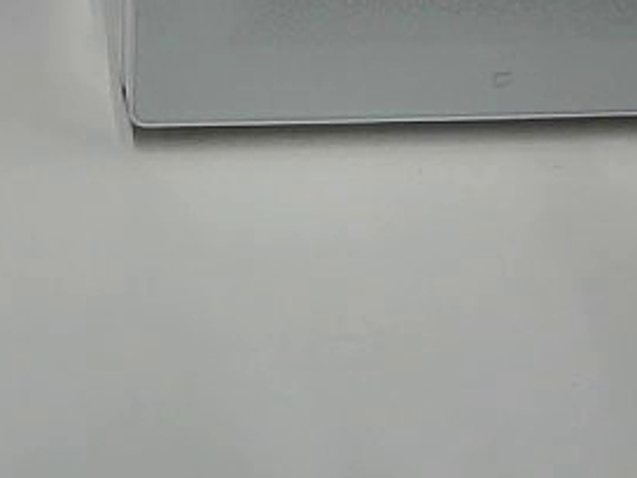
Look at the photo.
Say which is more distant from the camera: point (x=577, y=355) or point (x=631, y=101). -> Probably point (x=631, y=101).
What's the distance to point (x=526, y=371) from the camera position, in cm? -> The depth is 46 centimetres.
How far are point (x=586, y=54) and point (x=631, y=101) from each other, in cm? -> That's roughly 4 centimetres.
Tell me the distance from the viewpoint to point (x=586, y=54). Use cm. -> I'd estimate 52 centimetres.
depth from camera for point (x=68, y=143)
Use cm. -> About 52 centimetres.
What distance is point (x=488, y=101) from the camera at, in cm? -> Looks like 53 centimetres.
